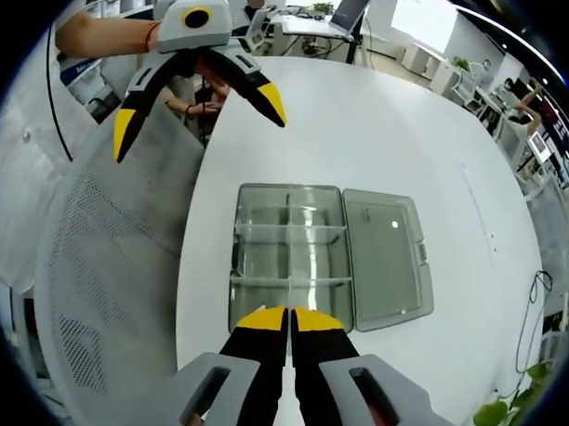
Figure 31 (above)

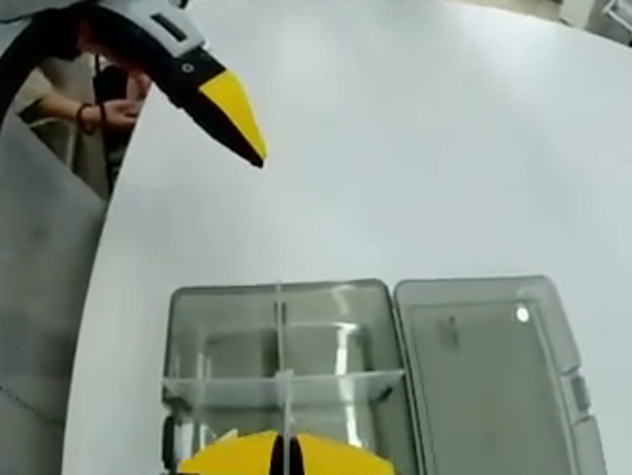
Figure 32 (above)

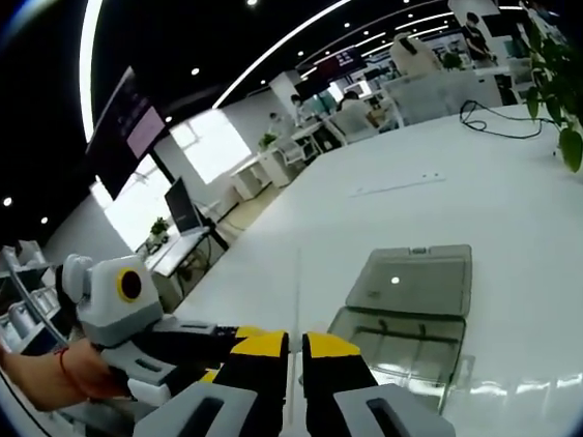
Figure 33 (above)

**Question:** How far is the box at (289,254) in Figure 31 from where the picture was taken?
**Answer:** The distance from the camera to the box at (289,254) in Figure 31 comes out to 22.6 centimetres.

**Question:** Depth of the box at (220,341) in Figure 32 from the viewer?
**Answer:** The box at (220,341) in Figure 32 lies at roughly 22.9 centimetres from the camera.

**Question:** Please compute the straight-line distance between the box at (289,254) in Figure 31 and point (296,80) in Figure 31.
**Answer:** From the box at (289,254) in Figure 31 to point (296,80) in Figure 31 it is 45.4 centimetres.

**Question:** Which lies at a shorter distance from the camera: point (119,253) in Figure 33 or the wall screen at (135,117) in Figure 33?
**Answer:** Of point (119,253) in Figure 33 and the wall screen at (135,117) in Figure 33, the shallower in depth is the wall screen at (135,117) in Figure 33.

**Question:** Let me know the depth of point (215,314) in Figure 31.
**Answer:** Measured from the camera, point (215,314) in Figure 31 is 19.1 centimetres away.

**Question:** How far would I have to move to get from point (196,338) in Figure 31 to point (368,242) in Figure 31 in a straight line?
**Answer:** Straight-line distance, point (196,338) in Figure 31 to point (368,242) in Figure 31: 22.9 centimetres.

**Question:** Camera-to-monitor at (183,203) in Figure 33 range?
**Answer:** Along the camera's viewing axis, the monitor at (183,203) in Figure 33 is 85.7 centimetres out.

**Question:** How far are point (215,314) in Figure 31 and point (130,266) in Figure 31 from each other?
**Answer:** The segment joining point (215,314) in Figure 31 and point (130,266) in Figure 31 has a length of 11.7 centimetres.

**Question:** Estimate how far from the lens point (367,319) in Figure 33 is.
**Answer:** The depth of point (367,319) in Figure 33 is 24.5 centimetres.

